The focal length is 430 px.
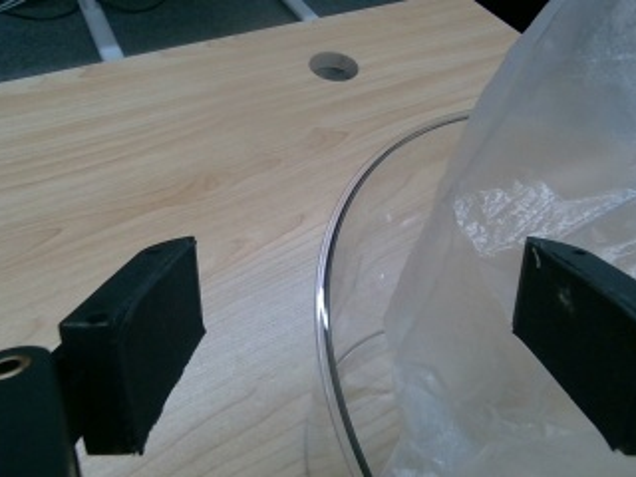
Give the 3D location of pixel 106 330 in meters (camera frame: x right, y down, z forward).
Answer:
(-0.033, 0.014, 0.067)

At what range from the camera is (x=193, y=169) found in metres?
0.329

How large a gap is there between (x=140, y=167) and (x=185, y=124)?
0.193 feet

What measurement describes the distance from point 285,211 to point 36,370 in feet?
0.840

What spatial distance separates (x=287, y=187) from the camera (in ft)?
1.078

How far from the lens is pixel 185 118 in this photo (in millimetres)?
362

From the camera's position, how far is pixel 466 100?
422mm

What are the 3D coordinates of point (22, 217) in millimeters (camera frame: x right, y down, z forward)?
(-198, -14, 287)

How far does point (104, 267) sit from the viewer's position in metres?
0.273

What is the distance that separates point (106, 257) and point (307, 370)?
0.148 m

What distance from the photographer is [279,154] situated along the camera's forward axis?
35.0cm

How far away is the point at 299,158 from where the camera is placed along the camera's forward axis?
349 millimetres

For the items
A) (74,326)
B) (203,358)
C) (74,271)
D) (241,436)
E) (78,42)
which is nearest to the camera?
(74,326)

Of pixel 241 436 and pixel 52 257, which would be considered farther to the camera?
pixel 52 257

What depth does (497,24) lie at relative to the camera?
518mm

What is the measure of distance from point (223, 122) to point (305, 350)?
21.0 centimetres

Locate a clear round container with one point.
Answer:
(332, 299)

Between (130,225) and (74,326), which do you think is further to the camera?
(130,225)
